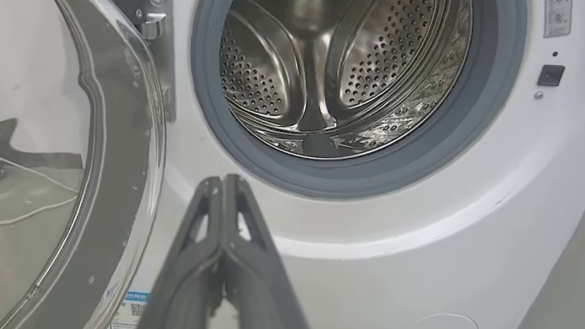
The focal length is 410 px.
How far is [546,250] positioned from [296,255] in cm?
31.6

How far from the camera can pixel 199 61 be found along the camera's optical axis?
429 millimetres

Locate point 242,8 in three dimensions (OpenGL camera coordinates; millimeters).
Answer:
(-94, 286, -750)

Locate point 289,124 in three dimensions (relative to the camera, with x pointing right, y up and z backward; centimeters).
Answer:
(-0.9, 8.4, -88.3)

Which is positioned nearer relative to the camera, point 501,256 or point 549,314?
point 501,256

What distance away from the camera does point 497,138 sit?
50.3cm

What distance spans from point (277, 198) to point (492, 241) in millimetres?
274

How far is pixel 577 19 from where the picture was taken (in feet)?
1.451

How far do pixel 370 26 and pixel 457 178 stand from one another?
0.402 meters

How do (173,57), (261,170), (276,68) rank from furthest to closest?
(276,68) → (261,170) → (173,57)

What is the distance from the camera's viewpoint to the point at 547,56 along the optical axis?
45.9 cm

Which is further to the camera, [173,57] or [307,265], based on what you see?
[307,265]

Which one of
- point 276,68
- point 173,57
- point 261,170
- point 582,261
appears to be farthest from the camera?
point 582,261

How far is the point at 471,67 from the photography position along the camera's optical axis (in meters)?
0.489

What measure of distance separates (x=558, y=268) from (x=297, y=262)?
710mm

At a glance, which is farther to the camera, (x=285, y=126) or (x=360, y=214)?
(x=285, y=126)

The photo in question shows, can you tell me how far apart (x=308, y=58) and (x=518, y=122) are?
42.8 cm

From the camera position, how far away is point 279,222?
533 millimetres

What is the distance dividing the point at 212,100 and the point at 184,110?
34mm

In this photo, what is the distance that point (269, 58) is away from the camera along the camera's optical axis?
2.659ft

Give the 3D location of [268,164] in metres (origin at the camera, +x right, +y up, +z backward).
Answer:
(-0.032, 0.000, -0.503)

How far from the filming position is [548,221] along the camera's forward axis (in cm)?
54.1

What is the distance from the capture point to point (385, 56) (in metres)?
0.840
